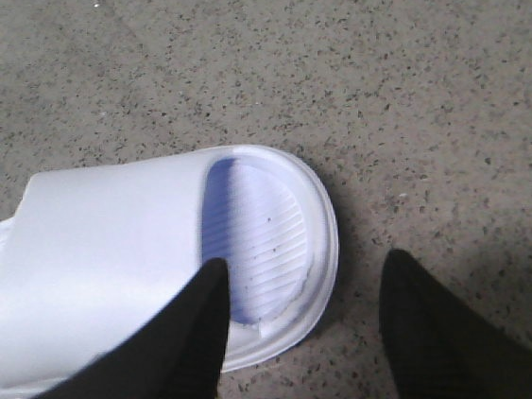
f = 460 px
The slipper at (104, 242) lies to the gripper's left.
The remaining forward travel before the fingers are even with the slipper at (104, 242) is 0.056 metres.
